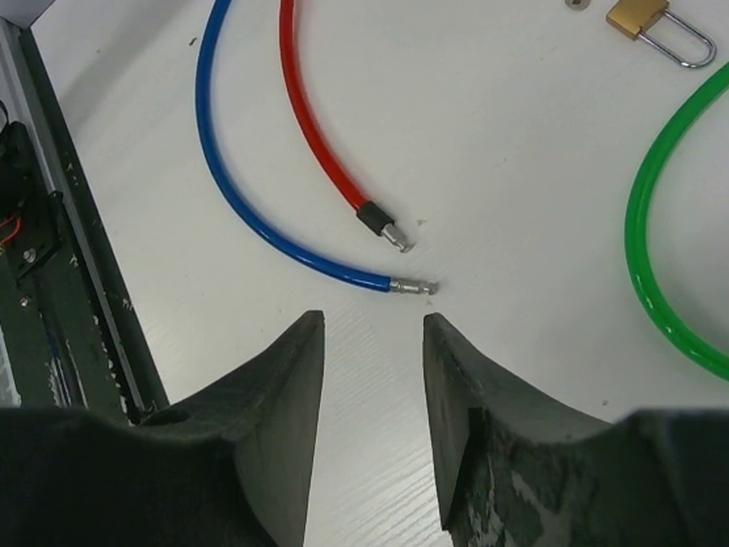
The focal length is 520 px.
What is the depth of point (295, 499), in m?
0.100
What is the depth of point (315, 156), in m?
0.434
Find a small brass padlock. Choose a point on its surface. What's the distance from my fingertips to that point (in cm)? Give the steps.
Where the fingertips would meet: at (373, 326), depth ~ 14.9 cm
Small brass padlock: at (640, 7), depth ~ 34.1 cm
Ahead = object depth - fingertip depth = 34.1 - 14.9 = 19.2 cm
Right of the fingertips ~ 17.9 cm
Down from the fingertips ~ -19.0 cm
Total distance = sqrt(ahead**2 + right**2 + down**2) = sqrt(19.2**2 + 17.9**2 + (-19.0)**2) = 32.4 cm
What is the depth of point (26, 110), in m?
0.618
